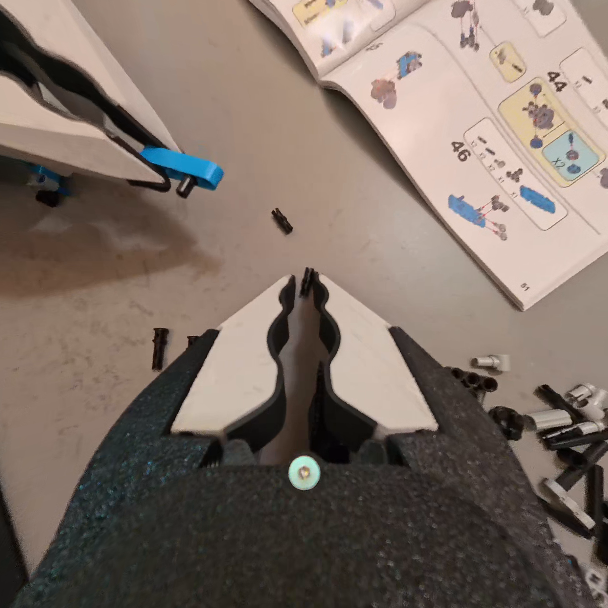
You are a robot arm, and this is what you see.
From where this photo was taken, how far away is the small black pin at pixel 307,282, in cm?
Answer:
Estimated at 15.2cm.
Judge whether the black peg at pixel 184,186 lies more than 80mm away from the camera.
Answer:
yes
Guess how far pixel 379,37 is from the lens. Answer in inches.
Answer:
About 6.5in from the camera.
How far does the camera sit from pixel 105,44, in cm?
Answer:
Close to 19.2cm.
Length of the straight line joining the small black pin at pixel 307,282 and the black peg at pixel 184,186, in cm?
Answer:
It's about 7.6cm.
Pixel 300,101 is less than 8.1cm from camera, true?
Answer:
no
